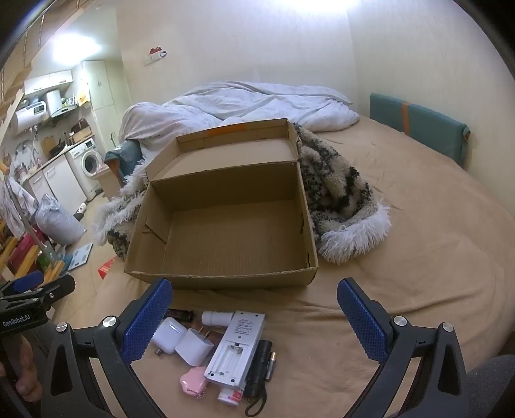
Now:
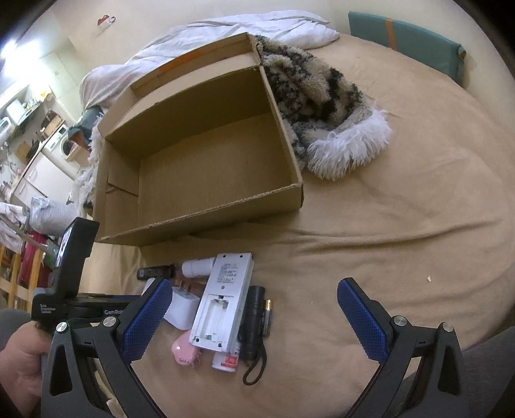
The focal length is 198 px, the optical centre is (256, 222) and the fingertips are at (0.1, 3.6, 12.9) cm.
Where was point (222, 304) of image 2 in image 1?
[236, 350]
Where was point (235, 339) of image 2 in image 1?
[244, 378]
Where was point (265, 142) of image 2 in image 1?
[288, 226]
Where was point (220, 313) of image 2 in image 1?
[233, 356]
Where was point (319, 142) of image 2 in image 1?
[332, 233]
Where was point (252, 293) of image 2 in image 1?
[261, 345]
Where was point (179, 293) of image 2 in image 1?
[197, 335]
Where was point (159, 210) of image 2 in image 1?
[185, 262]
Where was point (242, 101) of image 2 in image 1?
[276, 186]
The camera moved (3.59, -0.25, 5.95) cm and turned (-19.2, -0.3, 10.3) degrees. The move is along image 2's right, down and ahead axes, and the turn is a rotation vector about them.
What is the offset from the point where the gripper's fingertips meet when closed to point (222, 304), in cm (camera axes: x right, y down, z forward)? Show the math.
Match in image 1: (236, 350)
Lens distortion: too large to triangulate
Depth ≈ 19.7 cm
Right of the camera ≈ -3.7 cm
Down from the camera ≈ 8.7 cm
Offset = (right, down, depth) − fingertips = (-3.7, 8.7, 19.7) − (0.1, 3.6, 12.9) = (-3.8, 5.1, 6.8) cm
Between the fingers? no
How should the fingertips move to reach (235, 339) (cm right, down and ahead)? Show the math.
Match in image 1: (244, 378)
Lens distortion: too large to triangulate
Depth ≈ 17.5 cm
Right of the camera ≈ -2.1 cm
Down from the camera ≈ 11.8 cm
Offset = (right, down, depth) − fingertips = (-2.1, 11.8, 17.5) − (0.1, 3.6, 12.9) = (-2.2, 8.2, 4.6) cm
Between the fingers? no
